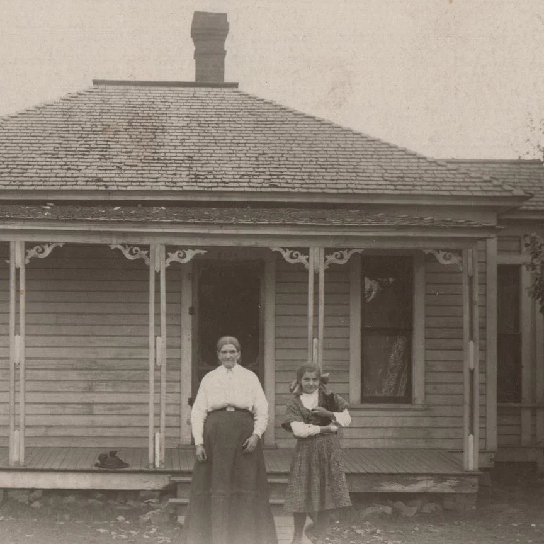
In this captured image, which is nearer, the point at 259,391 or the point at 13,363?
the point at 259,391

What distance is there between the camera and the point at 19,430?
8.48 metres

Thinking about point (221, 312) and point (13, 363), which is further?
point (221, 312)

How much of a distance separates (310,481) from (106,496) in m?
3.28

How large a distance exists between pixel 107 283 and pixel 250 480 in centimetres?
457

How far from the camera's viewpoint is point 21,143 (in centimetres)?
1127

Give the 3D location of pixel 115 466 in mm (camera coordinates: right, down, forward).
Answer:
(-1805, 2240, 8508)

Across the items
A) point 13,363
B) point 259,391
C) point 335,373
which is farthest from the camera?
point 335,373

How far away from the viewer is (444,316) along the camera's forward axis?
1037 cm

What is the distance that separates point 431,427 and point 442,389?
21.7 inches

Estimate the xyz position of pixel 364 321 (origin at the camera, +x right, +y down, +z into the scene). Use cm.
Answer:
(130, 69, 1031)

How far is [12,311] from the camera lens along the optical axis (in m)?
8.52

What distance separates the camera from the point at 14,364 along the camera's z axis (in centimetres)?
843

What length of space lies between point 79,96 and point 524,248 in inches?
313

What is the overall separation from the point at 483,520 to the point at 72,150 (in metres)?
7.66

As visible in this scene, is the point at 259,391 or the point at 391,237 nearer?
the point at 259,391

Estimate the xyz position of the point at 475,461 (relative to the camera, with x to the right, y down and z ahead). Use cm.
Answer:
(239, 222, 867)

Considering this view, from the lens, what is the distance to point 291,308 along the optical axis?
33.5 feet

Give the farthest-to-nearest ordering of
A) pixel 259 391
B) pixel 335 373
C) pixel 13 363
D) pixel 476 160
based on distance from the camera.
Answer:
pixel 476 160
pixel 335 373
pixel 13 363
pixel 259 391

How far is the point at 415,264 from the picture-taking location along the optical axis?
33.8ft

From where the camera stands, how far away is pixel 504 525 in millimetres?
8523

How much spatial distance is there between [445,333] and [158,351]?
4.19m

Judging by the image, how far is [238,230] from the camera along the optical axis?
8.49 metres
